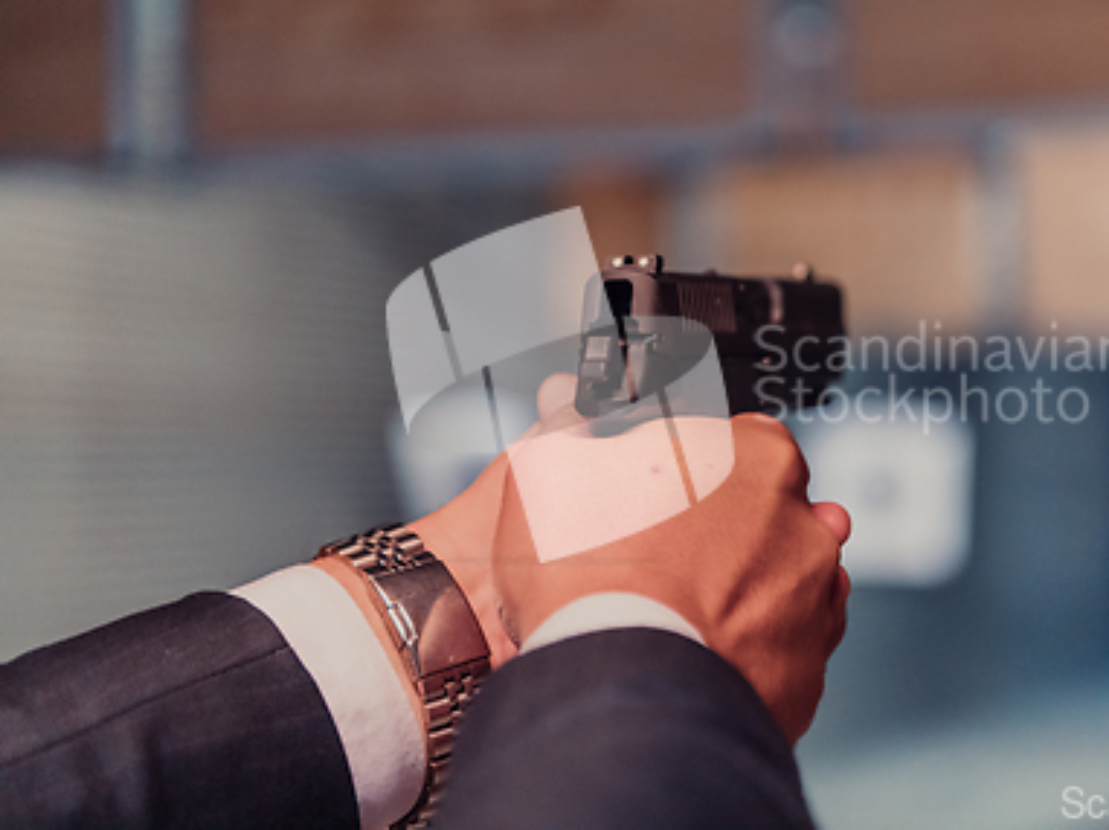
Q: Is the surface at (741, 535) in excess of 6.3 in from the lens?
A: yes
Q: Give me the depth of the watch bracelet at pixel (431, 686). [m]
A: approx. 0.285 m
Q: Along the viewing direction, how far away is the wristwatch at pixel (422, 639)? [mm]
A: approx. 286 mm
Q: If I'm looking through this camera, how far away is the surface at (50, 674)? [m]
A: approx. 0.255 m
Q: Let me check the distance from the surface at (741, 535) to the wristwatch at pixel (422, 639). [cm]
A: approx. 9.0 cm
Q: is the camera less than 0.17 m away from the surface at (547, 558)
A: no
